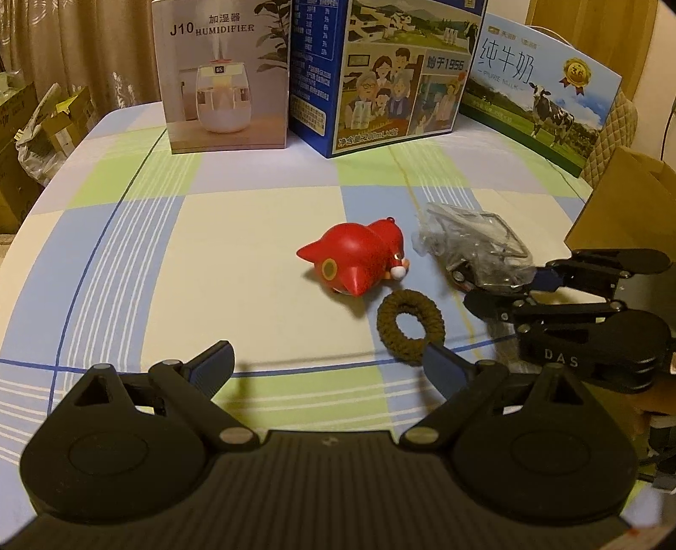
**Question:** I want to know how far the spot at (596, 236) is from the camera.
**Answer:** ~23.6 centimetres

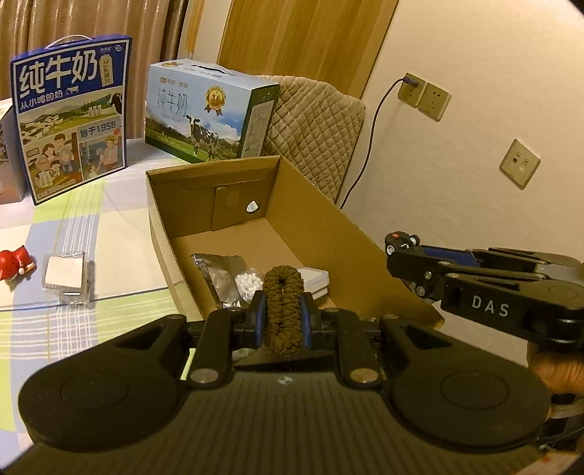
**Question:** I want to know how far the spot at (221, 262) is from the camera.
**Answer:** ~34.0 centimetres

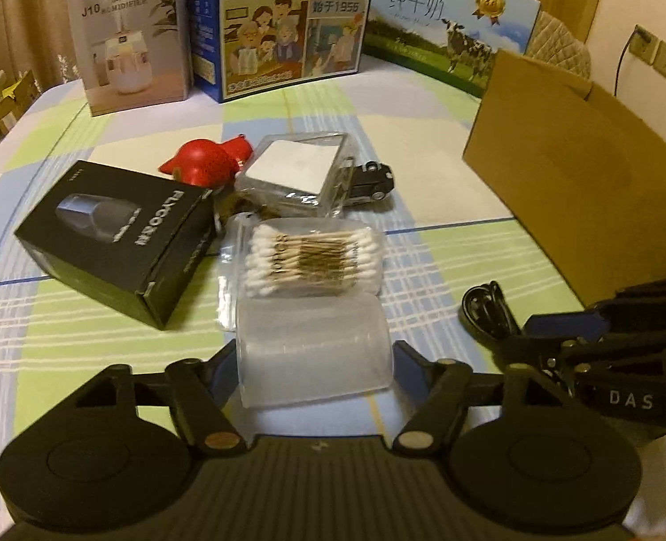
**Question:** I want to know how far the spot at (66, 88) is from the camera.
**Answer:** ~36.1 centimetres

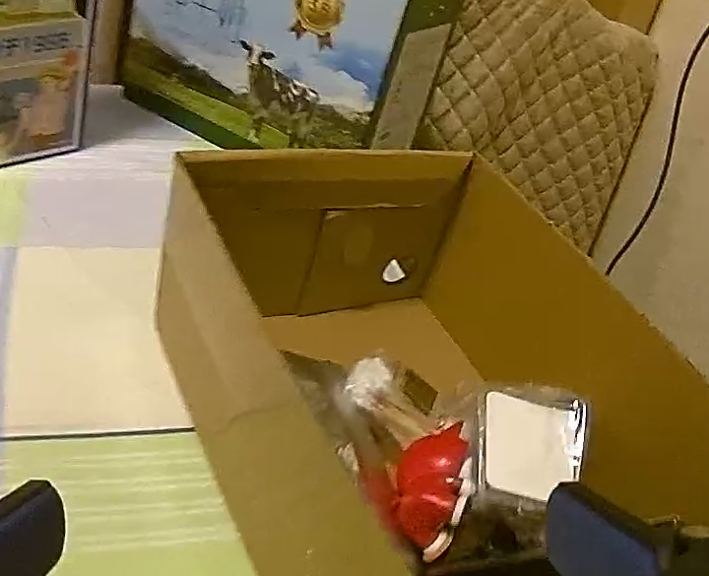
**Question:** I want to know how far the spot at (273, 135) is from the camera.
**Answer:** ~63.3 centimetres

